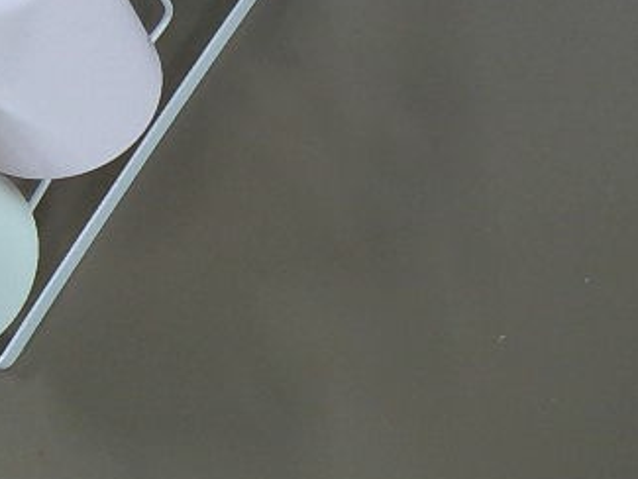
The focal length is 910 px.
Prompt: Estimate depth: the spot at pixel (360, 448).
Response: Roughly 38.8 cm.

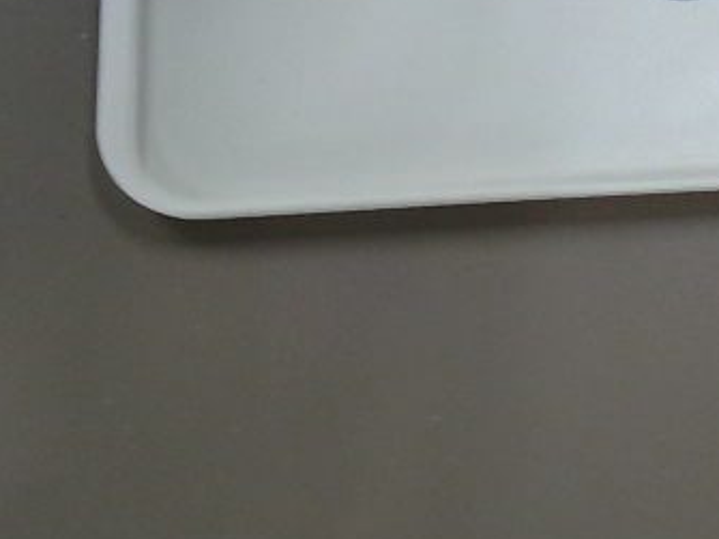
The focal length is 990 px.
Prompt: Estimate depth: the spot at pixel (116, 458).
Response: Roughly 31.8 cm.

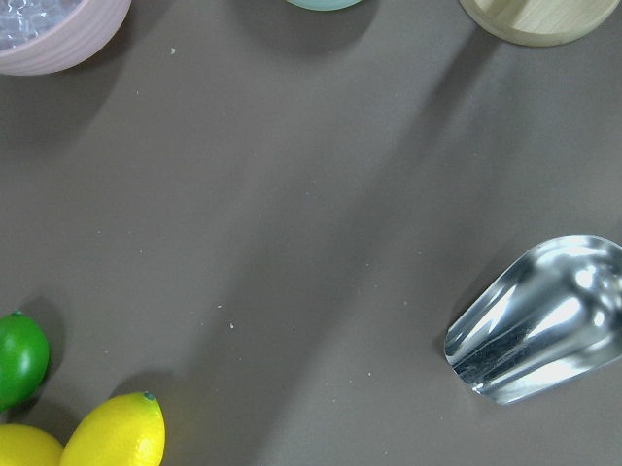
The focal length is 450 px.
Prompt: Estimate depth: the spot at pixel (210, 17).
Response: Roughly 40.4 cm.

